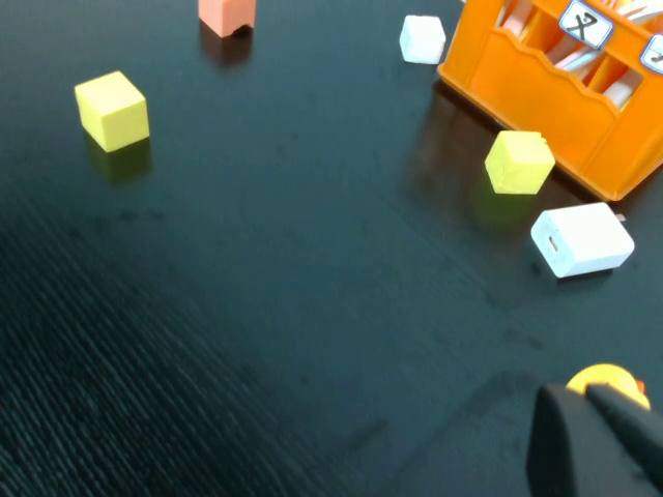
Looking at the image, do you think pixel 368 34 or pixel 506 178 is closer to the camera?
pixel 506 178

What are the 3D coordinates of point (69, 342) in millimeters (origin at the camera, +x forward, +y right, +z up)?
(372, -153, -47)

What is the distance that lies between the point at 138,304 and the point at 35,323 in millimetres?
58

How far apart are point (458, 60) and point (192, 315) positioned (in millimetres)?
338

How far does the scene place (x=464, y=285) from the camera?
448mm

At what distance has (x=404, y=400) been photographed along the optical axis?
38.7 cm

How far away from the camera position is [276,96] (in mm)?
533

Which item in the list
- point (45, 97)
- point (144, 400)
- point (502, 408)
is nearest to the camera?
point (144, 400)

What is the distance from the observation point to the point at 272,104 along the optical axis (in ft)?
1.729

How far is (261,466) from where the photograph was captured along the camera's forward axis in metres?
0.348

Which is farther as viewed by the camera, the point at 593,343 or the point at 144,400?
the point at 593,343

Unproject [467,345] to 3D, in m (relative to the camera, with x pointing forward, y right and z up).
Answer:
(0.419, 0.092, -0.055)

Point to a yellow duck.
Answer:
(612,379)

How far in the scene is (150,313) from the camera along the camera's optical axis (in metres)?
0.392

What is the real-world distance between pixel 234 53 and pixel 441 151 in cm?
20.2

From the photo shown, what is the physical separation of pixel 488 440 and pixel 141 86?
14.74 inches

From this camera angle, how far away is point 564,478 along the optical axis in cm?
9.7

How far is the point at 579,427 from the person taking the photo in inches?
3.83
